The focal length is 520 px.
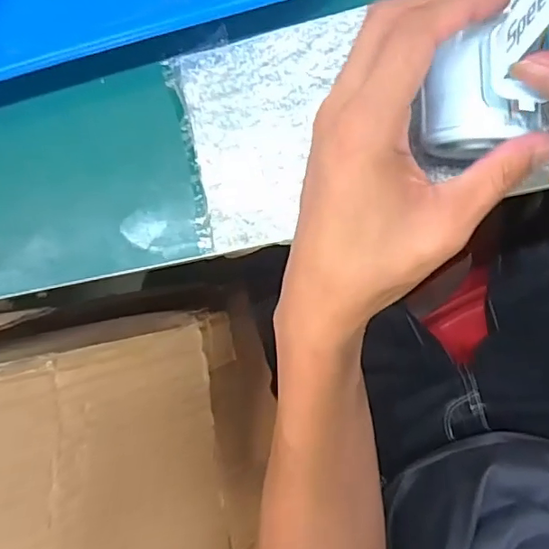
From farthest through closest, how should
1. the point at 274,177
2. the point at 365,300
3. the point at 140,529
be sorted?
the point at 140,529
the point at 274,177
the point at 365,300

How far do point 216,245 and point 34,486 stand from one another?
140 mm

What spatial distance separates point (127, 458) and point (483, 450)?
0.810 ft

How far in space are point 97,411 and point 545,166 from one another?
0.27 metres

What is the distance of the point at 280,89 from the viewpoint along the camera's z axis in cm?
29.2

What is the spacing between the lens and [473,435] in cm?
43.5

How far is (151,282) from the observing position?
1.15 meters

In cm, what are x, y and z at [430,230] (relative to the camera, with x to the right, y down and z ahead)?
(6.5, -1.8, 21.0)

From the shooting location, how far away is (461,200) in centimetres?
20.9

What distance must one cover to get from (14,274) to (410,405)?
32.1 centimetres

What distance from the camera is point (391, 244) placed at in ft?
0.69

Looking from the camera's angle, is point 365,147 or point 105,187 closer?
point 365,147

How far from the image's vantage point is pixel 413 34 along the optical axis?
7.33 inches

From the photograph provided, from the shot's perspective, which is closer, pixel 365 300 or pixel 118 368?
pixel 365 300

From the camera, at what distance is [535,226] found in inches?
18.77

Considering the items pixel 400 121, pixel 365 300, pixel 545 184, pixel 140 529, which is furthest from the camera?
pixel 140 529

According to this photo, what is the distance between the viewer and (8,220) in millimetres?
365

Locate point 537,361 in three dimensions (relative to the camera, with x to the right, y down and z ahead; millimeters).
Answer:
(237, 79, 446)

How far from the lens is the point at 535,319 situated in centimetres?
45.6

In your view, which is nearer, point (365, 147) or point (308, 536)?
point (365, 147)

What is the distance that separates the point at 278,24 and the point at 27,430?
0.25 m

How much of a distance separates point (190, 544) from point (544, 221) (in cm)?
38.8

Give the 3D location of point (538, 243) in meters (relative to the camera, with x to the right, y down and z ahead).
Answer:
(0.257, -0.029, 0.470)
